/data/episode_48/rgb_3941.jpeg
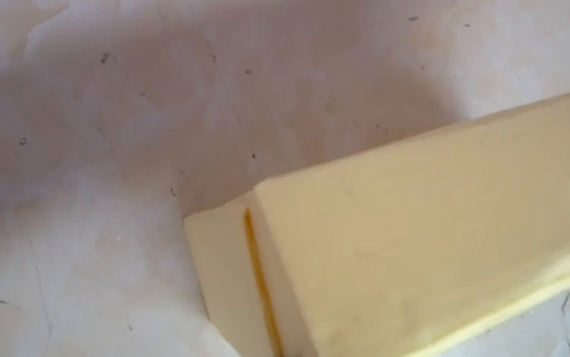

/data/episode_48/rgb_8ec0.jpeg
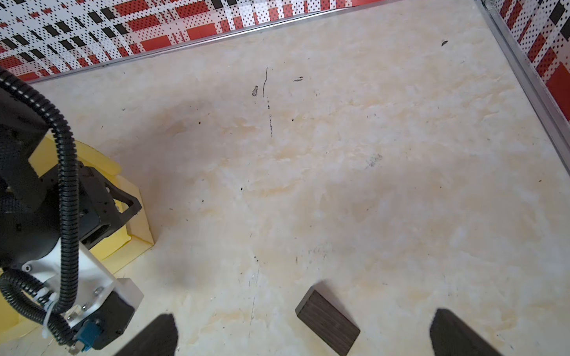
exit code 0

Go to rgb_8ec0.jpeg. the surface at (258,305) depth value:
0.295 metres
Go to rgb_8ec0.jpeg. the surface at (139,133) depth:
0.477 metres
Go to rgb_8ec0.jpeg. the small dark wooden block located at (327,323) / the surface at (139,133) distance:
0.422 metres
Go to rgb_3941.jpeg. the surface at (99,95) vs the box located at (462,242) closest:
The box located at (462,242)
